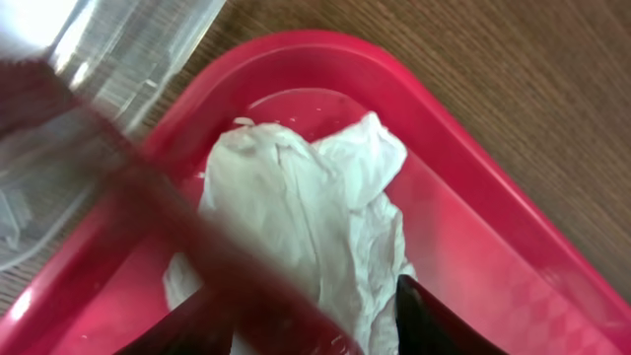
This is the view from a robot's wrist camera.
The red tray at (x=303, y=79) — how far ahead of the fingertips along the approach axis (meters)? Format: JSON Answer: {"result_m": 0.039}
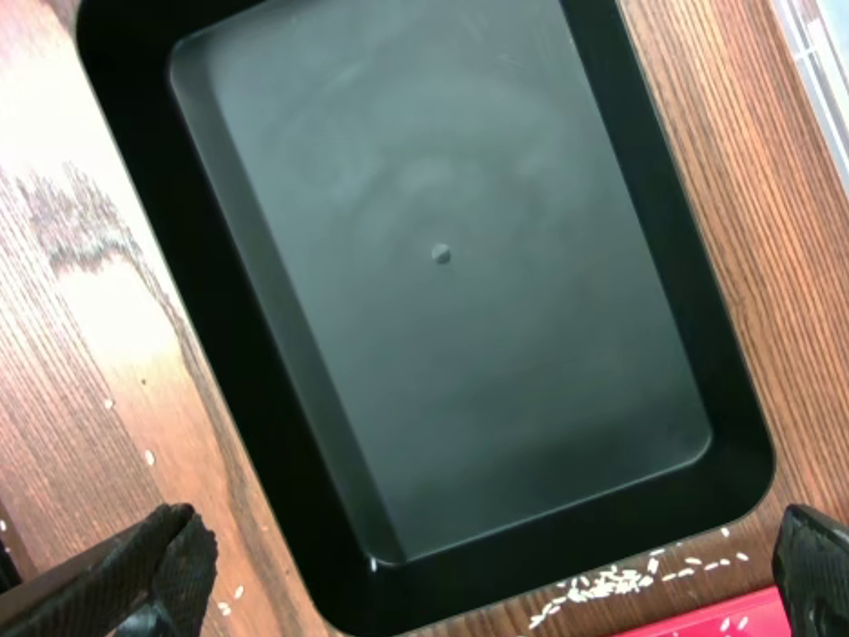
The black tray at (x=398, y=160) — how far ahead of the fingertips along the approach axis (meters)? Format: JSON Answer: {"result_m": 0.186}
